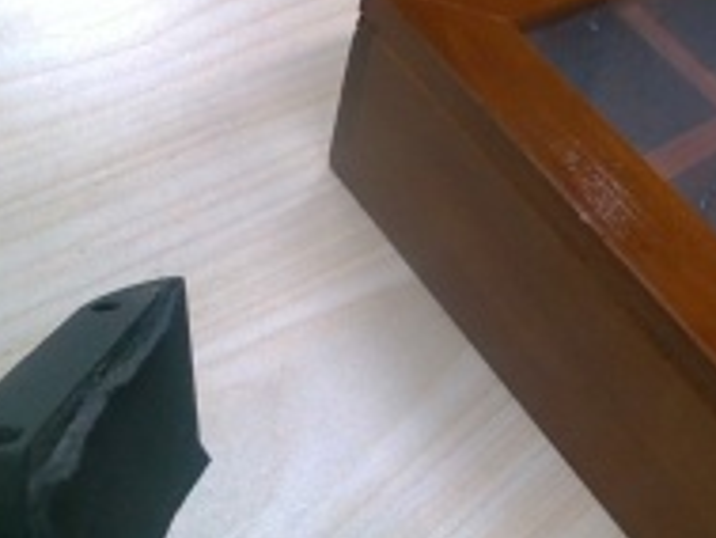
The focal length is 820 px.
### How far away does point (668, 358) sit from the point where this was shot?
I'd estimate 15.3 centimeters.

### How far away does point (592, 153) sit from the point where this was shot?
I'd estimate 17.0 centimeters.

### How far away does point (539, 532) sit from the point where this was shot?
I'd estimate 17.8 centimeters.

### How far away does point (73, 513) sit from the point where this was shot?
I'd estimate 6.8 centimeters.

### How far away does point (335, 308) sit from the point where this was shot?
I'd estimate 20.1 centimeters.

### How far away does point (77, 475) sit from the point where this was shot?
I'd estimate 6.8 centimeters.

